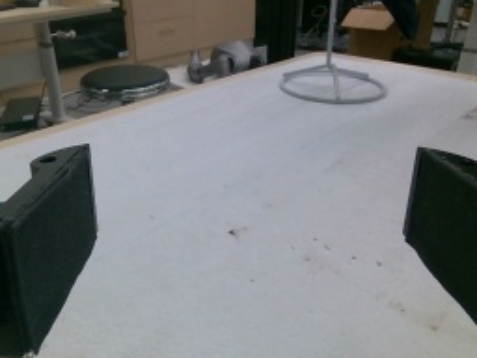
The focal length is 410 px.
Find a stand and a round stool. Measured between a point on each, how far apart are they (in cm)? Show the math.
Stand: pixel (366, 90), depth ≈ 53.1 cm
Round stool: pixel (127, 82), depth ≈ 141.0 cm
Offset across the image ≈ 51.7 cm
Depth offset = 141.0 − 53.1 = 87.9 cm
Total distance = √(offset across the image² + depth offset²) = √(51.7² + 87.9²) = 102.0 cm
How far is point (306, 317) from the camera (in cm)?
19.9
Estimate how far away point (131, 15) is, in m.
2.86
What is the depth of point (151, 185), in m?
0.32
